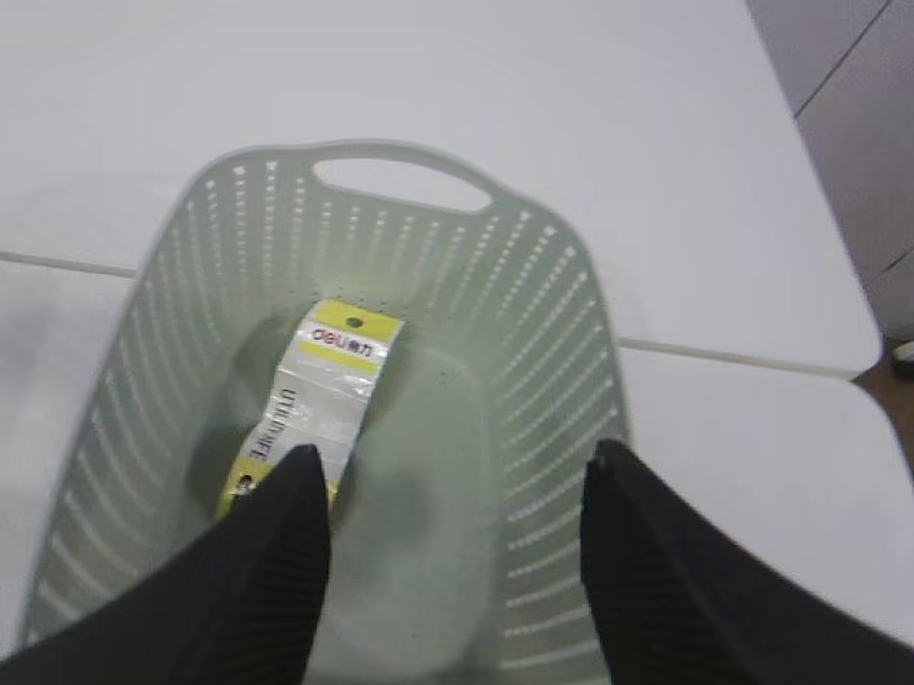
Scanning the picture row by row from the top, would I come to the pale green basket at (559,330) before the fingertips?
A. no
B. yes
B
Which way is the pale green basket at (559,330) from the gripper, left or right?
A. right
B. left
A
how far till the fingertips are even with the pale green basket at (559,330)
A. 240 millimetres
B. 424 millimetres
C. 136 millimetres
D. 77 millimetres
C
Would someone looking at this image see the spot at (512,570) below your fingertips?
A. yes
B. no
A
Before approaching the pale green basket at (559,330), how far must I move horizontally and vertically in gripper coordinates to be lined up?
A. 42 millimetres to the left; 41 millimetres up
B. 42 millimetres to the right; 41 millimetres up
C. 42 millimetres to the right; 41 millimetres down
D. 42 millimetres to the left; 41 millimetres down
C
